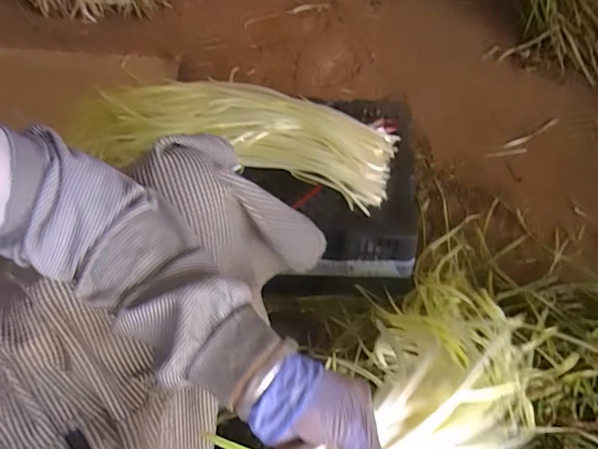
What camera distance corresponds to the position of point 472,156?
0.93 m

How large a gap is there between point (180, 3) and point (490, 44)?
2.859ft

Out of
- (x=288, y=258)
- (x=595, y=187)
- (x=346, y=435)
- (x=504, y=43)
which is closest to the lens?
(x=346, y=435)

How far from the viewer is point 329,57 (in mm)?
1203

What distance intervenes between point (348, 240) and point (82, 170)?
1.331 ft

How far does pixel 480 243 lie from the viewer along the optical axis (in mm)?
809

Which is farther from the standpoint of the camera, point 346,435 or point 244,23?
point 244,23

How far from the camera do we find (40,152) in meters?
0.30

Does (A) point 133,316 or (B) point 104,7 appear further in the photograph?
(B) point 104,7

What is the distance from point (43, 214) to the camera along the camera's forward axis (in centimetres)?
29.1

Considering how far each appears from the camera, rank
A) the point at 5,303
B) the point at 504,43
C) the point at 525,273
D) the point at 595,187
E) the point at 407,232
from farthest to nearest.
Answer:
the point at 504,43, the point at 595,187, the point at 525,273, the point at 407,232, the point at 5,303

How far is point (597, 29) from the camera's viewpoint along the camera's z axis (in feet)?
3.33

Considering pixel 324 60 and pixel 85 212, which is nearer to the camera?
pixel 85 212

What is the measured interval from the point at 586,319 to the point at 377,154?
37.6 centimetres

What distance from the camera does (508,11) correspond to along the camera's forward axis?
1191mm

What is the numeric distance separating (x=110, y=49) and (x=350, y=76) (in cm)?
63.6

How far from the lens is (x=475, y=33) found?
4.129 feet

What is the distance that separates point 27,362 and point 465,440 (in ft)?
1.09

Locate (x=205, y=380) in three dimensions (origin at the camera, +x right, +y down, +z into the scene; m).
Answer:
(-0.060, 0.102, 0.294)

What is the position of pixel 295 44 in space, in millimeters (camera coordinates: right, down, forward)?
(-10, -503, 1269)

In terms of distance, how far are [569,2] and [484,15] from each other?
24.1 centimetres

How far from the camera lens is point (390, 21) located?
4.193ft

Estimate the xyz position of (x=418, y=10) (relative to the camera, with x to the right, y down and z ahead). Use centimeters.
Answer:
(33.5, -59.9, 126.7)
